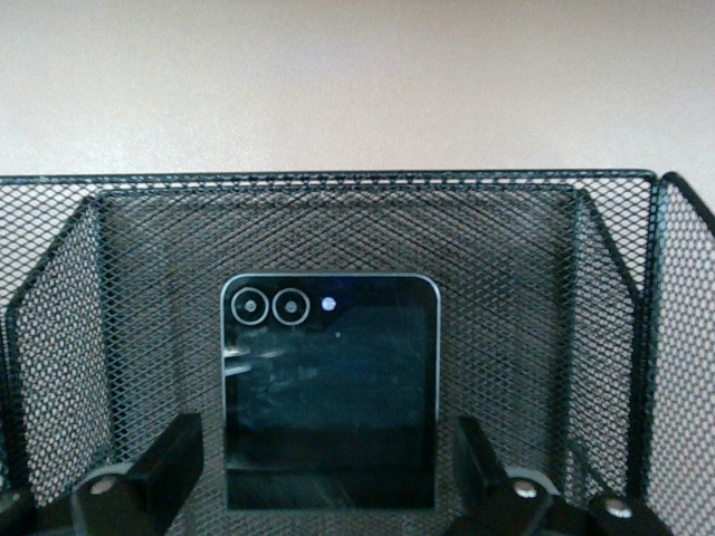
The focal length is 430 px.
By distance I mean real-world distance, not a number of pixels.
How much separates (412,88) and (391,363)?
5.54 inches

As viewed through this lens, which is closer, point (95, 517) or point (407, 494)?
point (95, 517)

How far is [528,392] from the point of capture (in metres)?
0.23

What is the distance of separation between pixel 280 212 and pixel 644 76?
0.19 m

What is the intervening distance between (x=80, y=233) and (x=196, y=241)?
51 mm

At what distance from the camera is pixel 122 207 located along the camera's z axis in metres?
0.22

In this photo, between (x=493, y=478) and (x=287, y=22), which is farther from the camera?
(x=287, y=22)

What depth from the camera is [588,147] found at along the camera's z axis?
0.22 meters

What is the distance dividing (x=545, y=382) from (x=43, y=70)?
0.30 m

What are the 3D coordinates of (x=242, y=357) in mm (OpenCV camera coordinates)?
(-39, 29, 142)

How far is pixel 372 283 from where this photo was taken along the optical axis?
14.2cm

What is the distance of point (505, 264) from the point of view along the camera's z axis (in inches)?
8.75

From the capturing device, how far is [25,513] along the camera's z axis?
0.320 ft

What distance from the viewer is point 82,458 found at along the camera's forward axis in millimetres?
205

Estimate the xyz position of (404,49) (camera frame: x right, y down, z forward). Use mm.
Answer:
(22, -108, 212)

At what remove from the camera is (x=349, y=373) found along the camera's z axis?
0.470 ft

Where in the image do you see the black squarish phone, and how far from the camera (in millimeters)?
[330,390], 144 millimeters

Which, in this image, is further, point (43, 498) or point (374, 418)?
point (43, 498)
